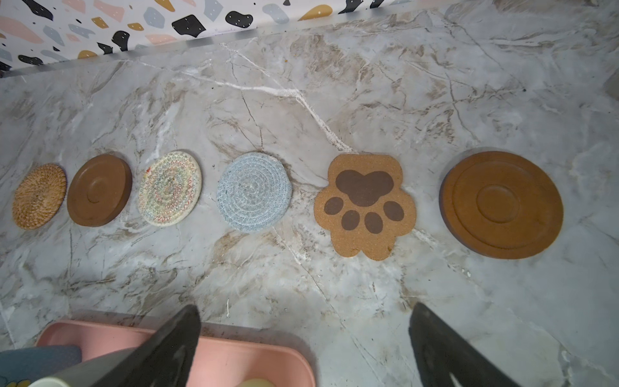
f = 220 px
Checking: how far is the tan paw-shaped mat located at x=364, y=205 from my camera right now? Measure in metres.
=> Roughly 0.261 metres from the viewpoint.
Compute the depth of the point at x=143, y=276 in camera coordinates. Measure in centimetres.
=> Its depth is about 30.2 centimetres.
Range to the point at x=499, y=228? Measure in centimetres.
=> 22.8 centimetres.
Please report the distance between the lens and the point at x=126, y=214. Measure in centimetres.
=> Around 33.2 centimetres.
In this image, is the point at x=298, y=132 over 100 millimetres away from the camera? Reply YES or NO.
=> YES
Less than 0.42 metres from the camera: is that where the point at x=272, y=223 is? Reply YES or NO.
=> YES
